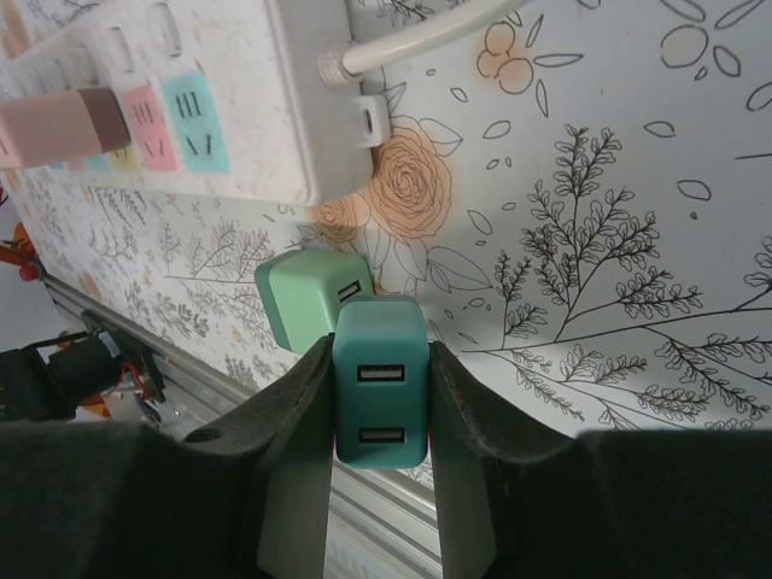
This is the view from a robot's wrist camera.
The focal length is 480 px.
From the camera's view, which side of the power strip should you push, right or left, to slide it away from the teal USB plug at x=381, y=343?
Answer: Right
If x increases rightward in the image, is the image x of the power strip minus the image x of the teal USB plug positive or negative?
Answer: Negative
